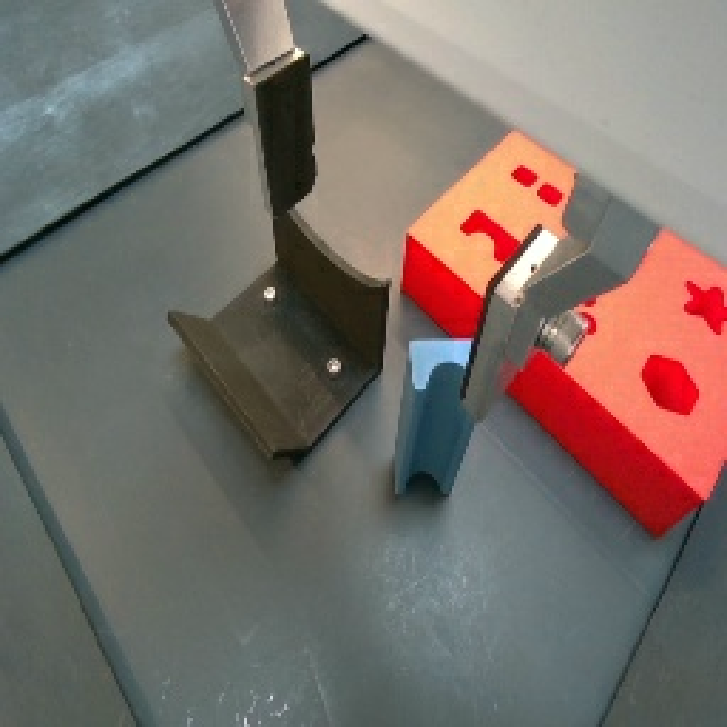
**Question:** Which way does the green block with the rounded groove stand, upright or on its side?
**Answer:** The block with the rounded groove is blue rather than green, and it stands upright.

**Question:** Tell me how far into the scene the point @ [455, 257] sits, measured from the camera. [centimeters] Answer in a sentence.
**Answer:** The point @ [455, 257] is at a depth of 32.6 centimetres.

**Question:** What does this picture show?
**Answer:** A robot gripper's two fingers reach over a grey surface holding a blue grooved block, a dark curved holder and a red box with shaped holes.

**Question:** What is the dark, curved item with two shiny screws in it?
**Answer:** It is a dark holder or cradle with raised sides, fixed down by two screws.

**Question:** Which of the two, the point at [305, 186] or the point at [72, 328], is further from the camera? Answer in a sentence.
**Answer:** Between the point at [72, 328] and the point at [305, 186], the one that lies farther from the camera is the point at [72, 328].

